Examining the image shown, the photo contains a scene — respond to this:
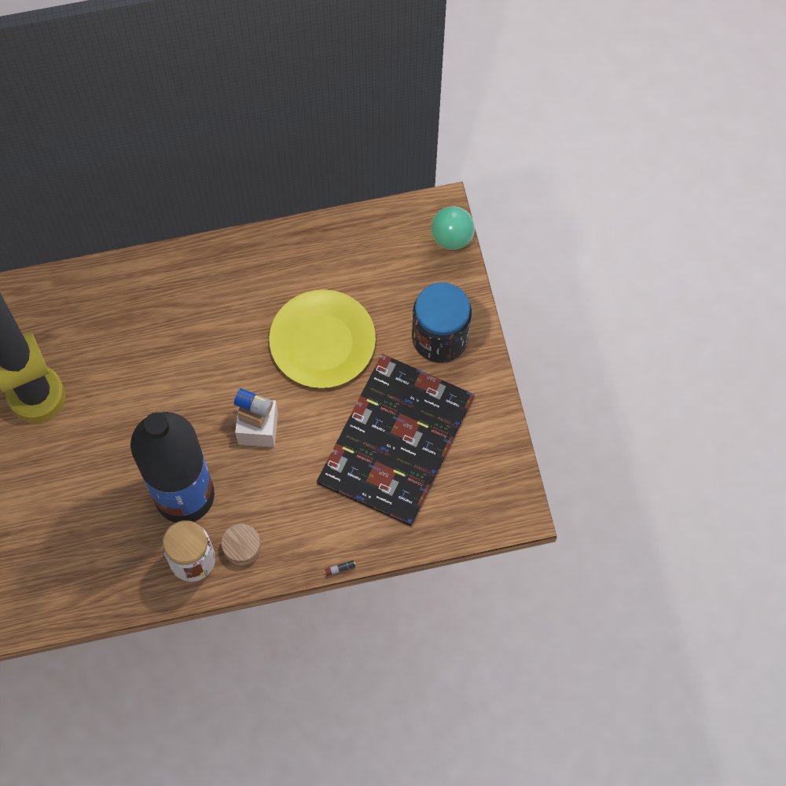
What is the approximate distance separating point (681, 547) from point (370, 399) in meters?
1.030

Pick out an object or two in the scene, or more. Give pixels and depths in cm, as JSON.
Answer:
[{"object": "plate", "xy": [322, 338], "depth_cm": 244.0}, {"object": "jar", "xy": [441, 322], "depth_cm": 232.7}]

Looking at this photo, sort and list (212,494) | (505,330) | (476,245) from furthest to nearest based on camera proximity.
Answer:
(505,330) > (476,245) > (212,494)

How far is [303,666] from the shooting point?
309.8 centimetres

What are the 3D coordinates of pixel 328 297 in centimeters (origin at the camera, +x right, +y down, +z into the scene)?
(-9.8, -14.5, 245.0)

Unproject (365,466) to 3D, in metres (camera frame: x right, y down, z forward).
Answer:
(-0.041, 0.107, 2.363)

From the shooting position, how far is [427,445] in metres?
2.375

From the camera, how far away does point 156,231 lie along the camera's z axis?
287.9cm

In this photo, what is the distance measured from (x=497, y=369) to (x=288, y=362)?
0.313m

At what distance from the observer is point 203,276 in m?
2.479

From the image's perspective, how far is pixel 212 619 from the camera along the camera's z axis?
10.265 ft

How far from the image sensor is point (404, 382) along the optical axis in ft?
7.904

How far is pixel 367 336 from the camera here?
2429mm

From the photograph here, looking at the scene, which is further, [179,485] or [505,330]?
[505,330]

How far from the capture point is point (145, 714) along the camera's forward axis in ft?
10.053

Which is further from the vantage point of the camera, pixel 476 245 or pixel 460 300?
pixel 476 245

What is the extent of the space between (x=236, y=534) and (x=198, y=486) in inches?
4.62

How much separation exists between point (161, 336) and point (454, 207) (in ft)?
1.594
